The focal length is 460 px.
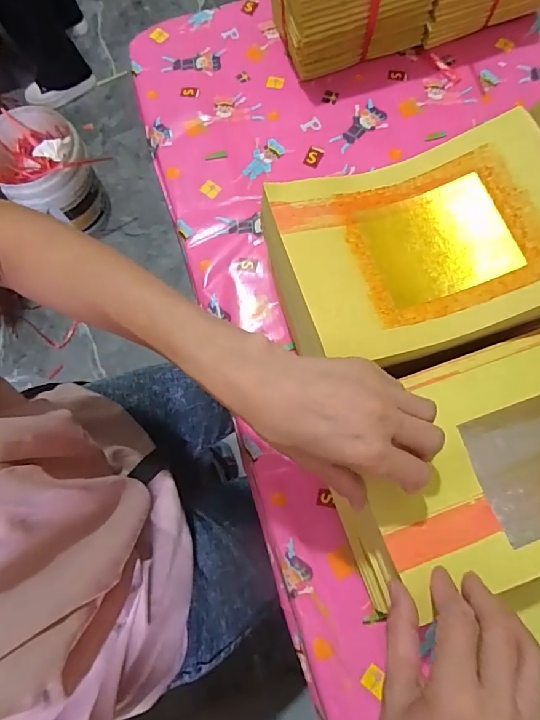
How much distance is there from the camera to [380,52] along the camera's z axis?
1.774ft

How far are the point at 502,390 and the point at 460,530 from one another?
0.349ft

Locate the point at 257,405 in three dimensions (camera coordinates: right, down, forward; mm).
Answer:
(-7, 26, 280)

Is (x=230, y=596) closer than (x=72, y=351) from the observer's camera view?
Yes

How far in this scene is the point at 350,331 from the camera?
1.070 ft

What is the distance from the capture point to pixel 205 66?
0.559m

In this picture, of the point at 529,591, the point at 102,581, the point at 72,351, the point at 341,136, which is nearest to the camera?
the point at 102,581

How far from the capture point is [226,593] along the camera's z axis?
21.30 inches

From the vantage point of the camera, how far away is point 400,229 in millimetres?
366

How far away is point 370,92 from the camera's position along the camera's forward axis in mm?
532

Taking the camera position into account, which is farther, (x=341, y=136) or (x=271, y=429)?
(x=341, y=136)

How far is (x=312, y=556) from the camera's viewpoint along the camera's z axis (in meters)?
0.419

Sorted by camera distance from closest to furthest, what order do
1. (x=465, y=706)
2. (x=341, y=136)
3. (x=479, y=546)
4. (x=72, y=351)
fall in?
(x=465, y=706)
(x=479, y=546)
(x=341, y=136)
(x=72, y=351)

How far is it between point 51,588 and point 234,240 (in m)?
0.360

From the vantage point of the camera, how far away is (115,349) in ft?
4.153

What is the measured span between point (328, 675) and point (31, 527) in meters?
0.280

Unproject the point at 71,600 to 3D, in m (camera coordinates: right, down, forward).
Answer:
(-0.108, 0.130, 0.265)

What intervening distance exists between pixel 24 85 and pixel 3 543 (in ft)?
5.495

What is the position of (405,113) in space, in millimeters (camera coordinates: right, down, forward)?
(161, -294, 527)

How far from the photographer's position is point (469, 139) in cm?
36.9

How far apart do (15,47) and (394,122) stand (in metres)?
1.441

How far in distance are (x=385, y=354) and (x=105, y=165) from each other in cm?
135.2

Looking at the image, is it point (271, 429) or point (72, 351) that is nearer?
point (271, 429)
